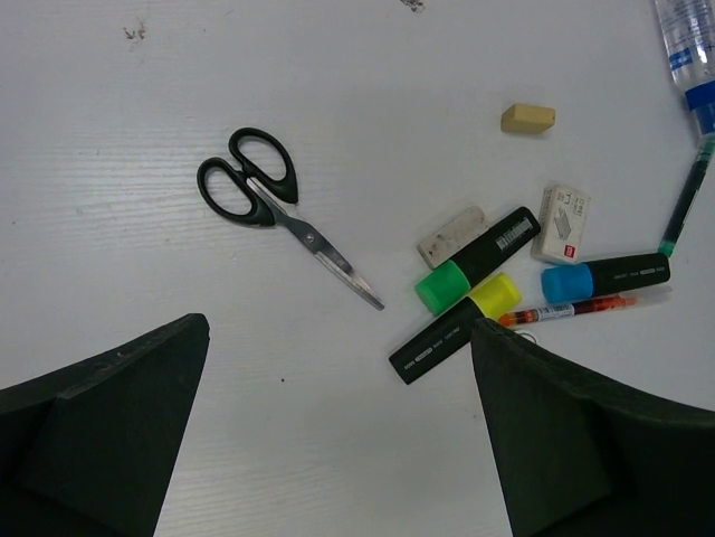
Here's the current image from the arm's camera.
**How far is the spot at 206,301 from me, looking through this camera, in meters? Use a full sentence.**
The camera is separated from the spot at 206,301 by 0.295 meters.

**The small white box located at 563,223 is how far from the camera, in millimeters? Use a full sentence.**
The depth of the small white box located at 563,223 is 319 millimeters.

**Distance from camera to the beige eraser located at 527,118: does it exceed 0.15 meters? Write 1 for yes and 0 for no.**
1

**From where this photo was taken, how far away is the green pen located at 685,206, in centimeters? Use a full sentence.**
The green pen located at 685,206 appears at a camera distance of 34.6 centimeters.

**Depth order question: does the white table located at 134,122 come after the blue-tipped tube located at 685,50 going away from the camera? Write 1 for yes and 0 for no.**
0

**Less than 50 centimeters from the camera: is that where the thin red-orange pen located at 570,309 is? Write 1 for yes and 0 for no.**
1

